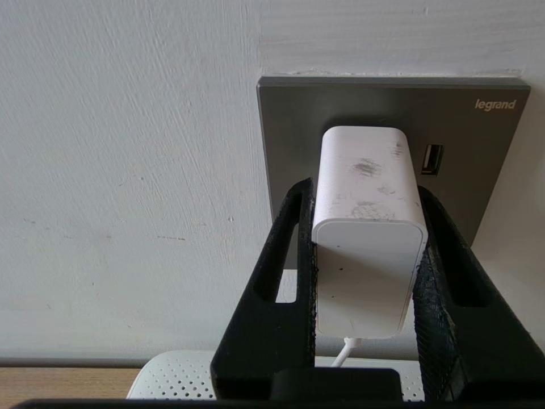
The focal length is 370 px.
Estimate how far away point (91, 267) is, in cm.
18.3
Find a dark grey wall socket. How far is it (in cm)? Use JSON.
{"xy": [456, 114], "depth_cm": 11.9}
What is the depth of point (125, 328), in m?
0.22
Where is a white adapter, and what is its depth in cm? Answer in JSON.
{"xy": [368, 228], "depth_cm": 9.4}
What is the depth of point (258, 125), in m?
0.13
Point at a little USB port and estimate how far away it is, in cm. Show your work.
Location: (434, 149)
Edge pixels: (429, 175), (435, 145)
Apparent size = √((435 − 429)² + (175 − 145)²) = 31 px
Actual size ≈ 1.1 cm
Distance from the camera = focal length × actual size / apparent size = 370 × 1.1 / 31 = 13.1 cm
